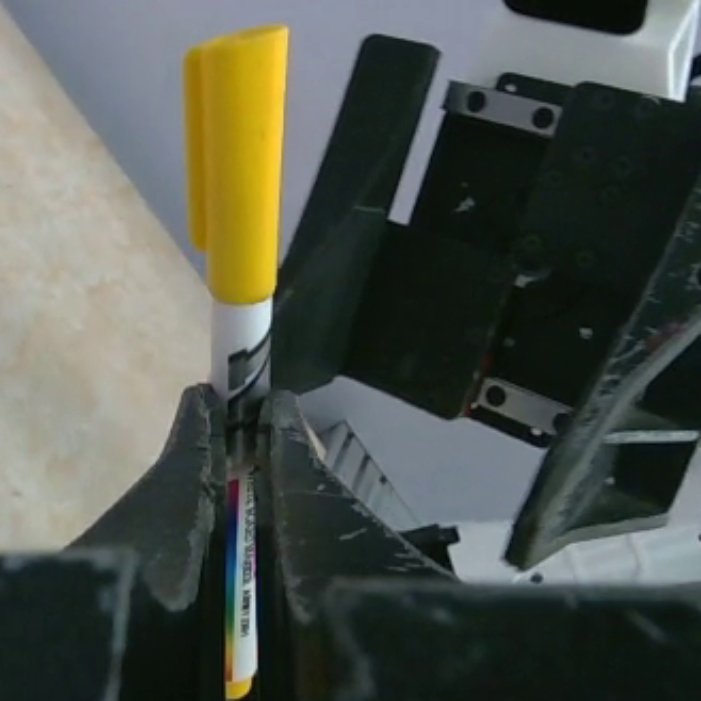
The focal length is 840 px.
* **the yellow cap located at [235, 73] distance from lens (m):** 0.110
* **required jaw opening for the yellow cap located at [235, 73] (m):** 0.014
